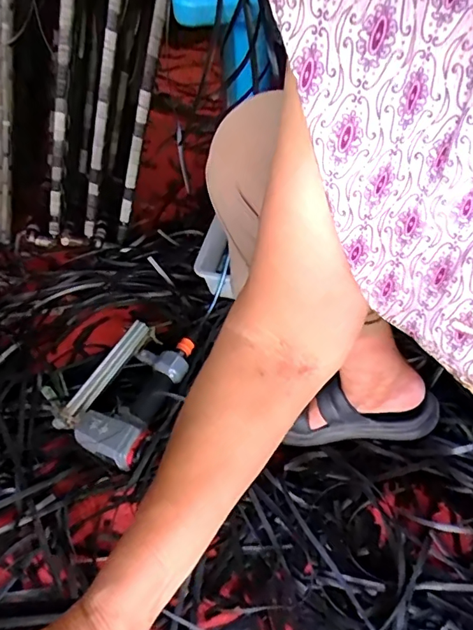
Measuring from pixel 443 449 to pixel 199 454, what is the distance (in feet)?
1.503

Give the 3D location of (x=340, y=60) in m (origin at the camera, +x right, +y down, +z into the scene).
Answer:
(0.046, -0.113, 0.218)

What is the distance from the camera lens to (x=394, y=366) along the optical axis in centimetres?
66.1

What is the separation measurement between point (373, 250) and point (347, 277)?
3.6cm

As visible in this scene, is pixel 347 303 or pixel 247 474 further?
pixel 247 474

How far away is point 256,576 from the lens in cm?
64.0

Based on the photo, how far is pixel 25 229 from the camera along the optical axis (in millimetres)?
1089

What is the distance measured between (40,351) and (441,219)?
2.564 ft

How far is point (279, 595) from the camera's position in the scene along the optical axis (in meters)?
0.603

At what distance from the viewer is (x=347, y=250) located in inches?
11.07

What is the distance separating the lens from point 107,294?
37.84 inches

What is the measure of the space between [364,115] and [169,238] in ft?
2.814

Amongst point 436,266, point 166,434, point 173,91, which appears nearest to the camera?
point 436,266

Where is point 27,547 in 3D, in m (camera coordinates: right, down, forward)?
(-0.276, 0.307, 0.646)

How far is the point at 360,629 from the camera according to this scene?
1.902ft

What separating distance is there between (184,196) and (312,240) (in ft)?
3.135

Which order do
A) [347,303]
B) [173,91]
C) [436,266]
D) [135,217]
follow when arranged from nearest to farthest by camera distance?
1. [436,266]
2. [347,303]
3. [135,217]
4. [173,91]

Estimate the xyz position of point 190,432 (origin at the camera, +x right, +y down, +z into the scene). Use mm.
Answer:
(-33, 84, 352)

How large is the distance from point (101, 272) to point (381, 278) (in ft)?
2.611

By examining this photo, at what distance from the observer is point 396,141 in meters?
0.236

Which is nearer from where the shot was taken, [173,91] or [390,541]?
[390,541]

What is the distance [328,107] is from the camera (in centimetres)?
23.0

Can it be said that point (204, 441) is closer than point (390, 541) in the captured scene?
Yes
